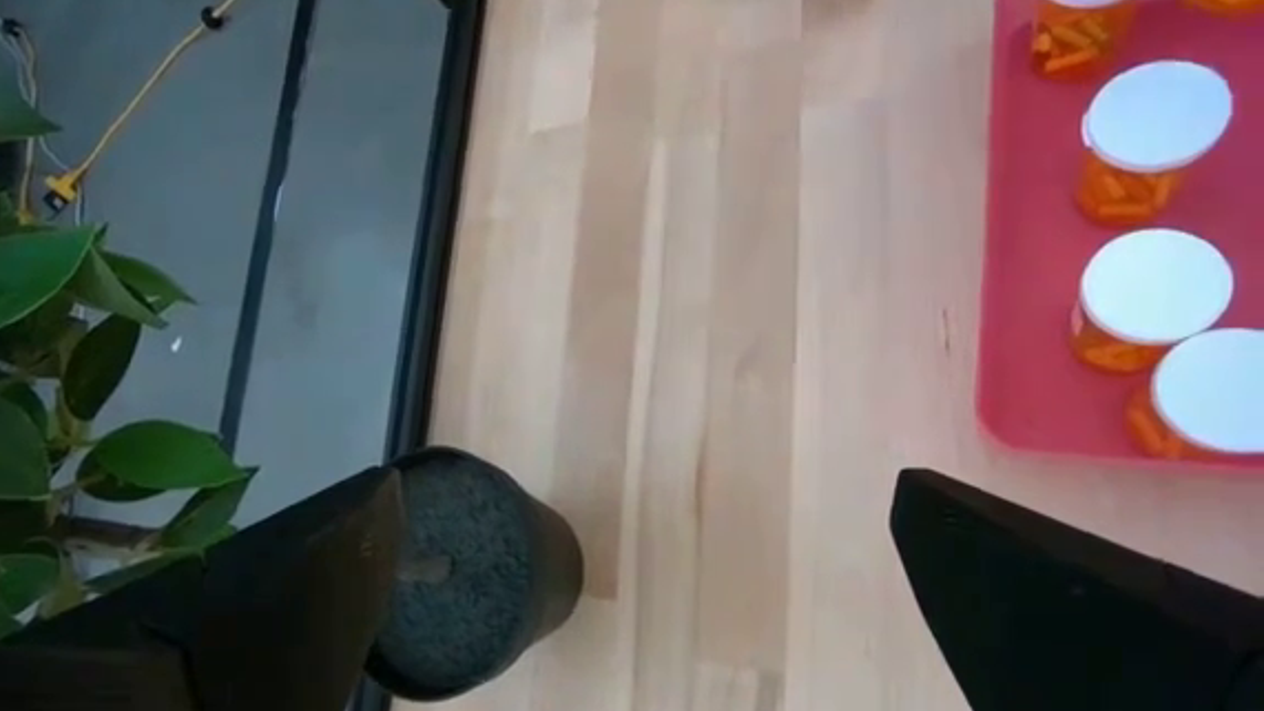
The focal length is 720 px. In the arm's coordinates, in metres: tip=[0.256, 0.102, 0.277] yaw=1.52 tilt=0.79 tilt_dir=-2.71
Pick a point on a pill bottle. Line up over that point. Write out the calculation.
Pill bottle: pixel (1198, 408)
Spot straight below the gripper: (827, 585)
Error right in the picture ≈ 0.140 m
Error up in the picture ≈ 0.054 m
Picture right, in the arm's axes = (cos(yaw), sin(yaw)) = (cos(1.52), sin(1.52)) = (0.051, 0.999)
Picture up, in the arm's axes = (-sin(yaw), cos(yaw)) = (-0.999, 0.051)
Move = error right × picture right + error up × picture up = 0.140 × (0.051, 0.999) + 0.054 × (-0.999, 0.051) = (-0.047, 0.143) m
New position = tip + move = (0.256, 0.102) + (-0.047, 0.143) = (0.209, 0.245) m
Distance to move = √((-0.047)² + 0.143²) = 0.151 m
Already lined up (within 0.02 m)? 0.151 ≥ 0.02, so no
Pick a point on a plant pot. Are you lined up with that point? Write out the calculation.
Plant pot: pixel (494, 563)
Spot straight below the gripper: (827, 585)
Error right in the picture ≈ -0.145 m
Error up in the picture ≈ 0.010 m
Picture right, in the arm's axes = (cos(yaw), sin(yaw)) = (cos(1.52), sin(1.52)) = (0.051, 0.999)
Picture up, in the arm's axes = (-sin(yaw), cos(yaw)) = (-0.999, 0.051)
Move = error right × picture right + error up × picture up = -0.145 × (0.051, 0.999) + 0.010 × (-0.999, 0.051) = (-0.017, -0.144) m
New position = tip + move = (0.256, 0.102) + (-0.017, -0.144) = (0.239, -0.042) m
Distance to move = √((-0.017)² + (-0.144)²) = 0.145 m
Lined up (within 0.02 m)? 0.145 ≥ 0.02, so no
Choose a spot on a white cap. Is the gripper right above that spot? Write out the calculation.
White cap: pixel (1158, 280)
Spot straight below the gripper: (827, 585)
Error right in the picture ≈ 0.140 m
Error up in the picture ≈ 0.104 m
Picture right, in the arm's axes = (cos(yaw), sin(yaw)) = (cos(1.52), sin(1.52)) = (0.051, 0.999)
Picture up, in the arm's axes = (-sin(yaw), cos(yaw)) = (-0.999, 0.051)
Move = error right × picture right + error up × picture up = 0.140 × (0.051, 0.999) + 0.104 × (-0.999, 0.051) = (-0.097, 0.145) m
New position = tip + move = (0.256, 0.102) + (-0.097, 0.145) = (0.159, 0.247) m
Distance to move = √((-0.097)² + 0.145²) = 0.174 m
Lined up (within 0.02 m)? 0.174 ≥ 0.02, so no
